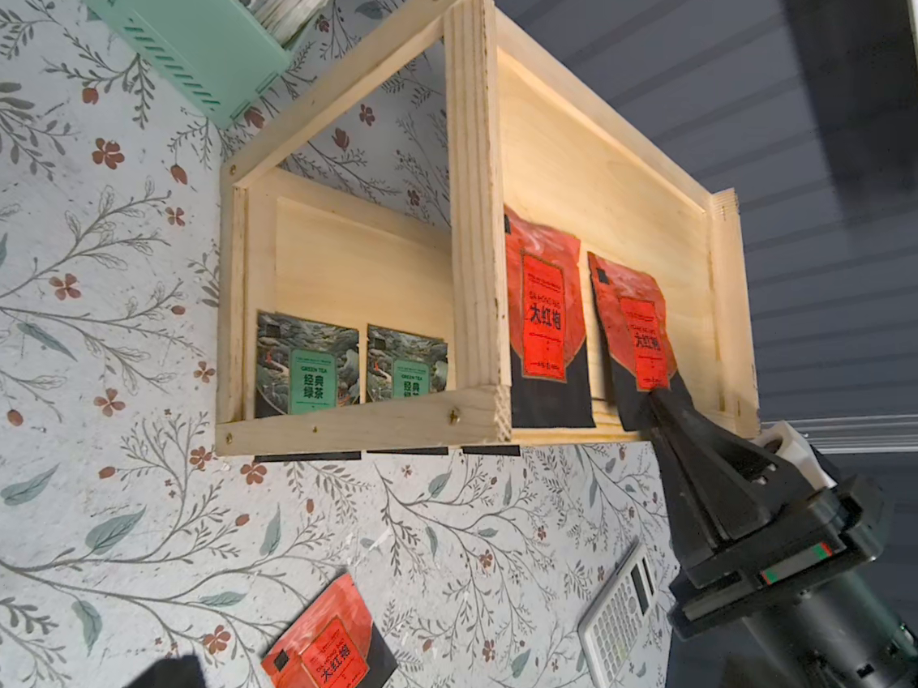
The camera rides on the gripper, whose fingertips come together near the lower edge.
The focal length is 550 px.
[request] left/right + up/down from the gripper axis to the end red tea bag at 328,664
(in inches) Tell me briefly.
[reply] It's 3.4 inches to the left and 9.8 inches down.
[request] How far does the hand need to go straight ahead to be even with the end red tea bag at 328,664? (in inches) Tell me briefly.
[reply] 7.5 inches along the approach axis.
